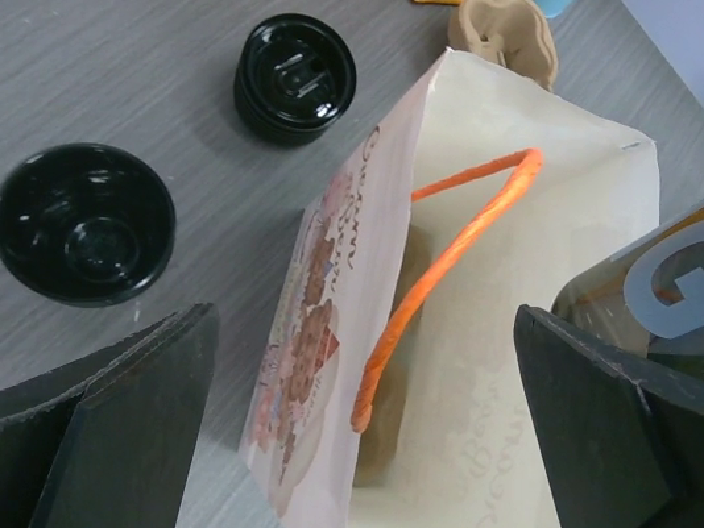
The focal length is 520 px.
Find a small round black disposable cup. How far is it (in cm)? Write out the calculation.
Location: (295, 70)
Endpoints: (250, 37), (333, 120)
Apparent span = sqrt((333 - 250)**2 + (120 - 37)**2) = 117 px
True span ~ 8.5 cm
Distance = focal length * true span / apparent span = 520 * 8.5 / 117 = 37.8 cm
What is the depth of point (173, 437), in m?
0.12
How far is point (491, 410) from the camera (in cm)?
30.6
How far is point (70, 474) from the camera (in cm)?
7.7
